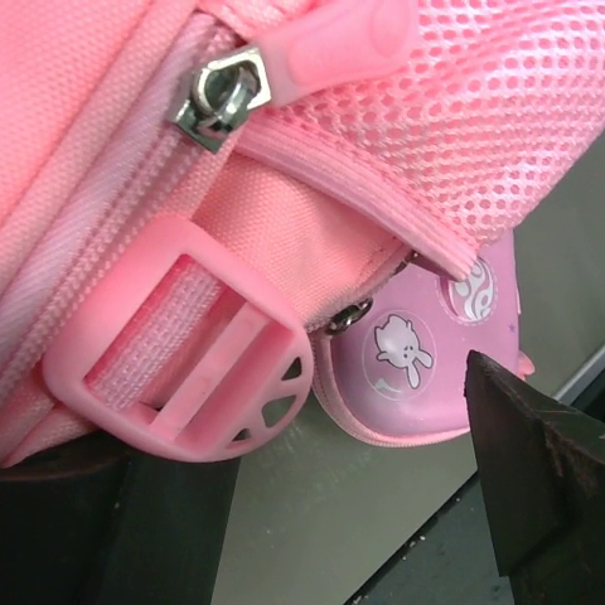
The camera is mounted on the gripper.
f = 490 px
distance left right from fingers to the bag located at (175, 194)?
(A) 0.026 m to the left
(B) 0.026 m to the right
(A)
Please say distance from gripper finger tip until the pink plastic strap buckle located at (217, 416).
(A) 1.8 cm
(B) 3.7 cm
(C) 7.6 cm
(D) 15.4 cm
(C)
